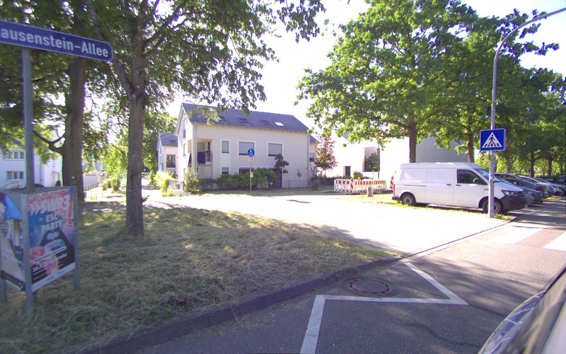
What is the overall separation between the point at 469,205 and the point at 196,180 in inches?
906

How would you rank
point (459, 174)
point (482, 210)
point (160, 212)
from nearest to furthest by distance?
point (160, 212), point (482, 210), point (459, 174)

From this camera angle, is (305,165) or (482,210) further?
(305,165)

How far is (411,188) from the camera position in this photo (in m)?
14.1

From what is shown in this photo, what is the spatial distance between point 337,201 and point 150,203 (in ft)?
30.8

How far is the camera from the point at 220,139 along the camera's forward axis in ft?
105

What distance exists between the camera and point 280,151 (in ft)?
117

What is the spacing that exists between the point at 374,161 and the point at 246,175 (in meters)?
29.6

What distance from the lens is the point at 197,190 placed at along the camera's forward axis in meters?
28.6

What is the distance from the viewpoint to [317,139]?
4114 centimetres

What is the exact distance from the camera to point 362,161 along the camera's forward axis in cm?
5346

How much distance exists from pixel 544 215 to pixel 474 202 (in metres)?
2.20

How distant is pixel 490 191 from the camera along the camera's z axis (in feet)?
37.9

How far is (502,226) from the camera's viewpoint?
8749mm

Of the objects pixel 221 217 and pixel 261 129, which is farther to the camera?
pixel 261 129

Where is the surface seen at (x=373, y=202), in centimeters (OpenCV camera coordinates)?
(482, 140, 1502)

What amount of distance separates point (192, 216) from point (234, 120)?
83.6 feet

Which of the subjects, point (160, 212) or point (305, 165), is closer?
point (160, 212)

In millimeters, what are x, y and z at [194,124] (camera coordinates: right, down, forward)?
(-8913, -4967, 30729)

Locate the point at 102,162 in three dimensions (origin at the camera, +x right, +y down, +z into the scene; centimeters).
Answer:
(-2273, -139, 3766)

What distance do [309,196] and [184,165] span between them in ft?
67.6

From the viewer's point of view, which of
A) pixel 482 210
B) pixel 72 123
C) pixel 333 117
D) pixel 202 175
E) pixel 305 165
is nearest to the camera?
pixel 482 210

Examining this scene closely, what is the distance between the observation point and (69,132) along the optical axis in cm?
1377
